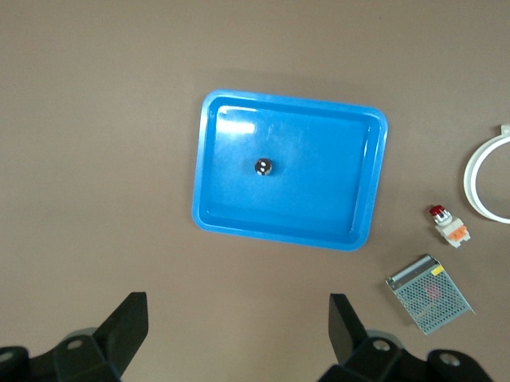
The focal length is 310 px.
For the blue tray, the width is 13 in.
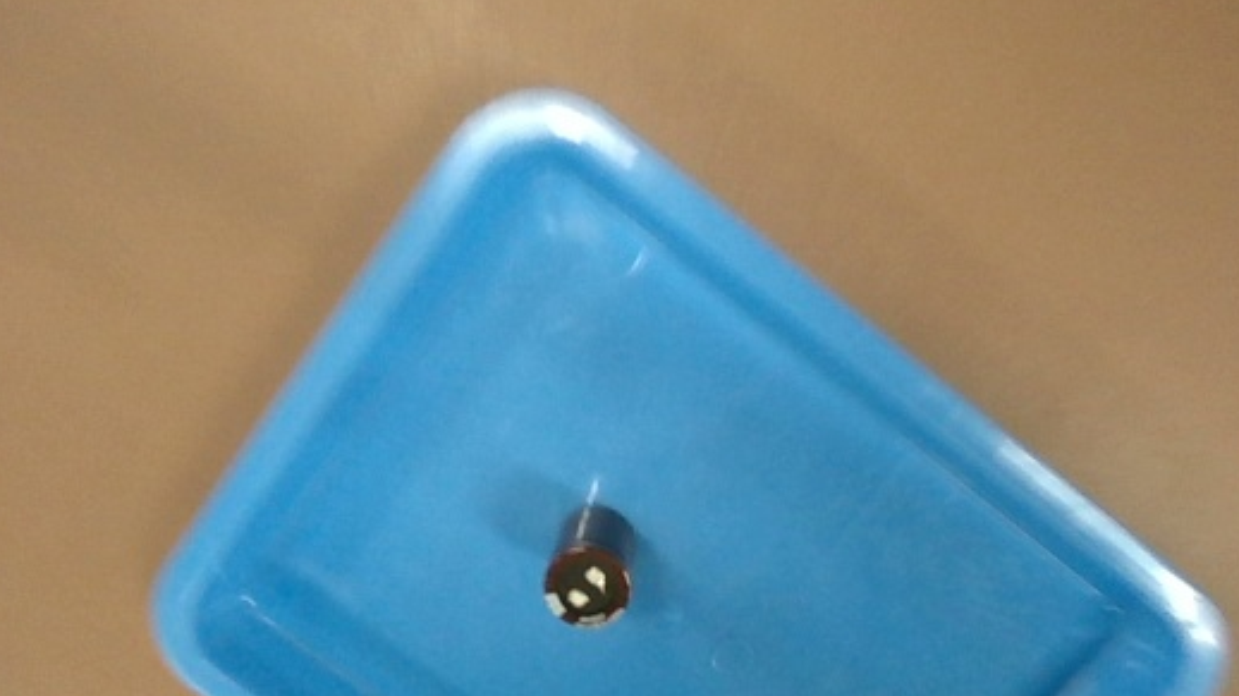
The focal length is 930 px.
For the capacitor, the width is 1 in.
